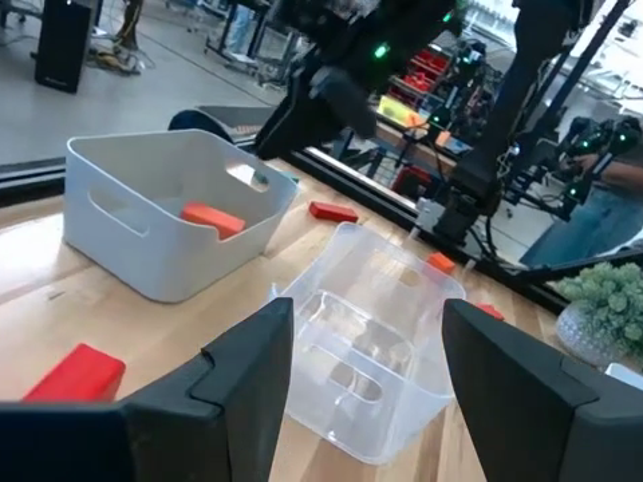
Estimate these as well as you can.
Operator: depth from camera for the red block near (82, 380)
Measure in mm. Tell me briefly.
Robot: Approximately 228 millimetres.
Operator: alignment move for the red block near (82, 380)? Measure in mm. Tell me briefly.
Robot: Approximately 145 millimetres to the left and 90 millimetres down.
Operator: What depth does the camera see the small orange cube near (231, 222) at? Measure in mm. Tell me briefly.
Robot: Maybe 437 millimetres.
Operator: What's the sideways correction so the jaws line up with the small orange cube near (231, 222)? Measure in mm. Tell me briefly.
Robot: Estimate: 118 millimetres to the left.
